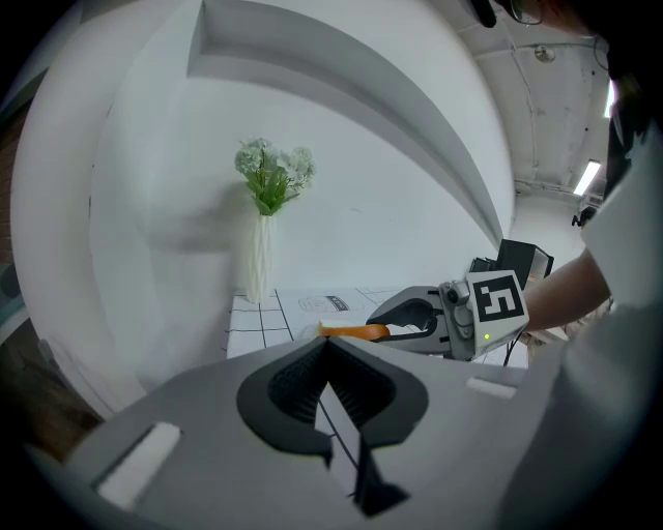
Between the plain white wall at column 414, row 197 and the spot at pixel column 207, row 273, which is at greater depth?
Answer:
The plain white wall at column 414, row 197
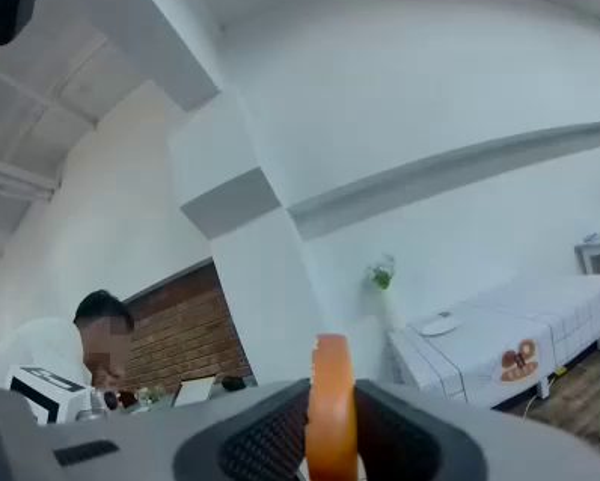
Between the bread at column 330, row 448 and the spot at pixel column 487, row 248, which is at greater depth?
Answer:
The spot at pixel column 487, row 248
